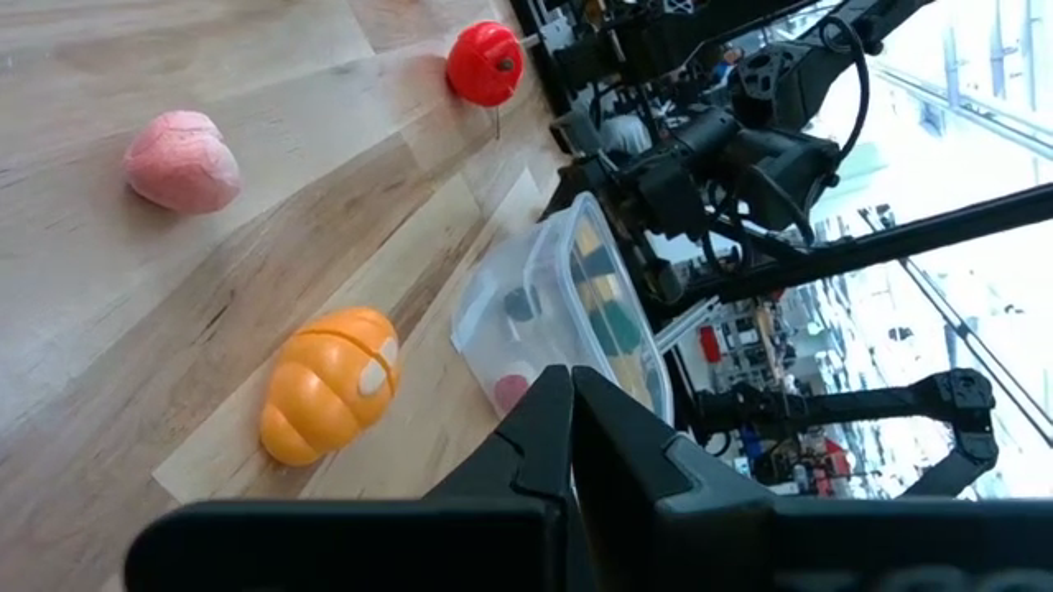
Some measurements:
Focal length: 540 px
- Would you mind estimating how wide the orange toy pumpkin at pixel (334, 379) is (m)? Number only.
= 0.043
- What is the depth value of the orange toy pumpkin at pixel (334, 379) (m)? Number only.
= 0.188
